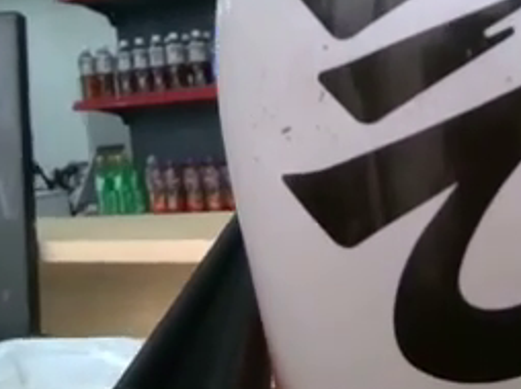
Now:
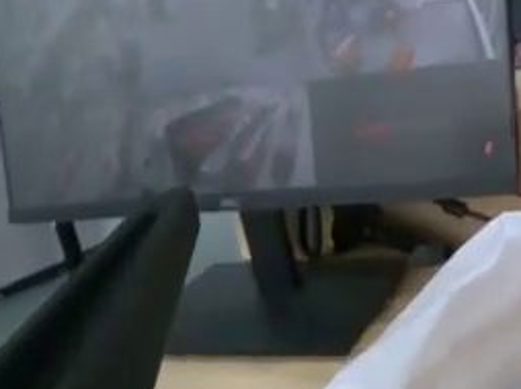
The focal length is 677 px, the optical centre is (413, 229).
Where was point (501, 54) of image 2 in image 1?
[18, 215]
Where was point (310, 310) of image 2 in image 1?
out of view
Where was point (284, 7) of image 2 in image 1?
out of view
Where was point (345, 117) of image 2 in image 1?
out of view
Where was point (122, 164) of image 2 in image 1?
out of view
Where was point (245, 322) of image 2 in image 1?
out of view
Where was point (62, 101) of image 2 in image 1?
out of view
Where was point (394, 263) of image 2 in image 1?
out of view
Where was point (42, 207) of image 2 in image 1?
out of view
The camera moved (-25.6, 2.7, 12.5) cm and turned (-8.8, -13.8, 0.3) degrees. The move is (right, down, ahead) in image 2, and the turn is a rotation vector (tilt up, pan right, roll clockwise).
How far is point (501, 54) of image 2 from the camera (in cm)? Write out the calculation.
In image 1: (18, 215)
Lens distortion: small
Without the rotation = (18, 215) rotated by (8.8, 13.8, -0.3) degrees = (209, 118)
Disparity in x = 209 − 501 = -292 px
Pixels from centre = 209 − 413 = -204 px
Depth = (focal length × move right − pixels from centre × move ahead) ÷ disparity = (677 × (-25.6) − (-204) × 12.5) ÷ (-292) = (-17331.2 − (-2550)) ÷ (-292) = -14781.2 ÷ (-292) = 50.6 cm
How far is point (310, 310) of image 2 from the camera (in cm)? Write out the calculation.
In image 1: out of view, so can't triangulate
Depth by eye ≈ 59.9 cm
